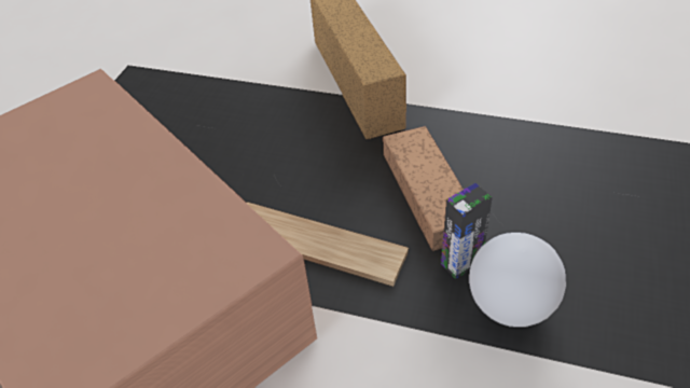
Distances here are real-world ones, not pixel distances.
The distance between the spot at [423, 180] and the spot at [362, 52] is 11.7 cm.
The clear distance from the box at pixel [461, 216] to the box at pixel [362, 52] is 12.4 cm.
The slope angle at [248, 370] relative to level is 90°.
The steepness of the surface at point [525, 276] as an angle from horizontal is 34°.
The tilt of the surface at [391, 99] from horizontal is 90°.
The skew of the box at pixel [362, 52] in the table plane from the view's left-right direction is 72°.
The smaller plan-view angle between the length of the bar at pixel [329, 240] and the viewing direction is 63°.
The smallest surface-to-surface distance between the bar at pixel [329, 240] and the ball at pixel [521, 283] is 4.7 cm.
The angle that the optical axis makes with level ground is 46°.
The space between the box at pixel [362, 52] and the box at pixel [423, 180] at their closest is 2.1 cm.
